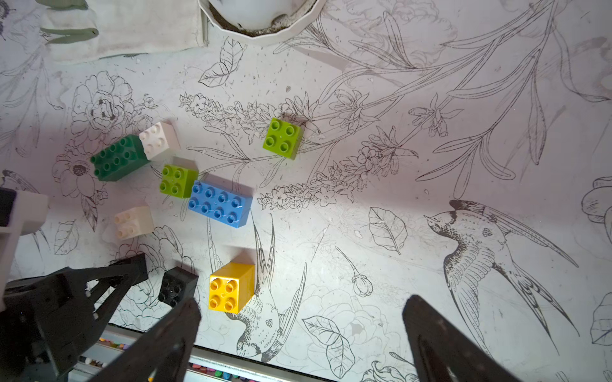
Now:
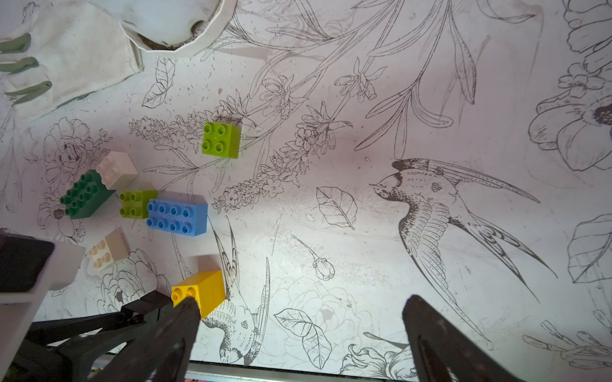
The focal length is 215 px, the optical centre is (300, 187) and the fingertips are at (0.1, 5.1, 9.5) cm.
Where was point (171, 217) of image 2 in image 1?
[216, 204]
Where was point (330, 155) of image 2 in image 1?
[390, 179]
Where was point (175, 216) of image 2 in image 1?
[222, 204]
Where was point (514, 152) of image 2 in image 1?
[565, 217]
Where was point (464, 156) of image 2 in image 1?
[518, 210]
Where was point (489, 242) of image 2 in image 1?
[525, 293]
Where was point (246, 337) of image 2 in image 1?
[268, 335]
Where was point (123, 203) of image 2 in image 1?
[165, 178]
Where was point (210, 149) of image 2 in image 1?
[274, 146]
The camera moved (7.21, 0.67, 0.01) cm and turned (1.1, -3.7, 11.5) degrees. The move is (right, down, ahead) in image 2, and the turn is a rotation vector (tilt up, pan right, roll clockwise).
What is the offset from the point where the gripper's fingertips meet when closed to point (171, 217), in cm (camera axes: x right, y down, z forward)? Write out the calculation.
Same point in image 1: (216, 204)
Lens distortion: small
Without the rotation = (216, 204) rotated by (-1.1, 3.7, -11.5) degrees = (237, 222)
Shift in x = 237 - 171 = 66 px
Pixels from centre = 237 - 300 = -63 px
Depth = (focal length × move right - pixels from centre × move ahead) / shift = (215 × 7.21 - (-63) × 0.01) / 66 = (1550.15 - (-0.63)) / 66 = 1550.78 / 66 = 23.5 cm
Right of the camera = (x - centre x) × depth / focal length = (171 - 300) × 23.5 / 215 = -14.1 cm
Down from the camera = (y - centre y) × depth / focal length = (217 - 187) × 23.5 / 215 = 3.3 cm
From the fingertips = (right, down, depth) - fingertips = (-14.1, 3.3, 23.5) - (0.1, 5.1, 9.5) = (-14.2, -1.8, 14.0) cm
Would closing now pinch that exact spot? no
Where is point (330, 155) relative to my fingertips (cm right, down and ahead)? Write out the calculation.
Same point in image 1: (390, 179)
Lens distortion: small
Without the rotation = (390, 179) rotated by (-1.1, 3.7, -11.5) degrees = (403, 163)
Shift in x = 403 - 330 = 73 px
Pixels from centre = 403 - 300 = 103 px
Depth = (focal length × move right - pixels from centre × move ahead) / shift = (215 × 7.21 - 103 × 0.01) / 73 = (1550.15 - 1.03) / 73 = 1549.12 / 73 = 21.2 cm
Right of the camera ≈ 2.9 cm
Down from the camera ≈ -2.9 cm
From the fingertips = (right, down, depth) - fingertips = (2.9, -2.9, 21.2) - (0.1, 5.1, 9.5) = (2.8, -8.0, 11.7) cm
Would closing now pinch that exact spot? no
